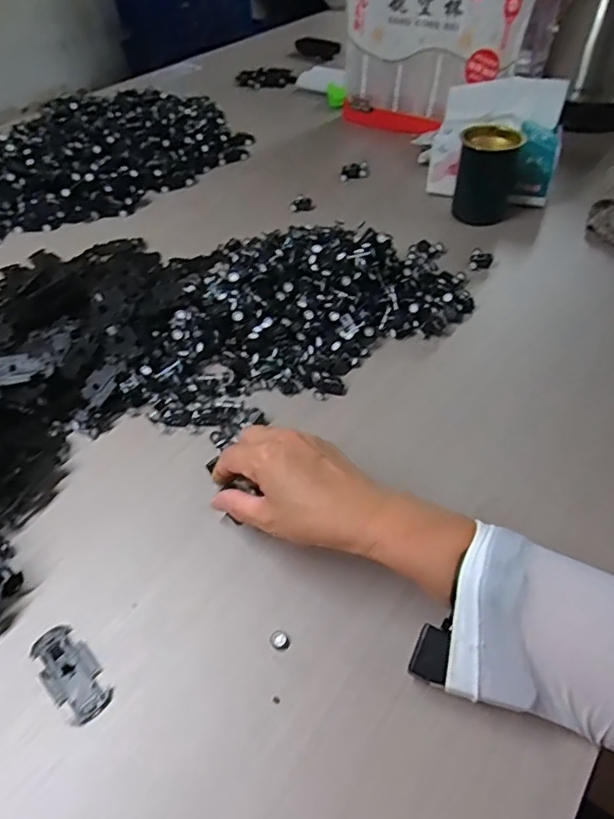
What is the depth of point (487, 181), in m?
0.681
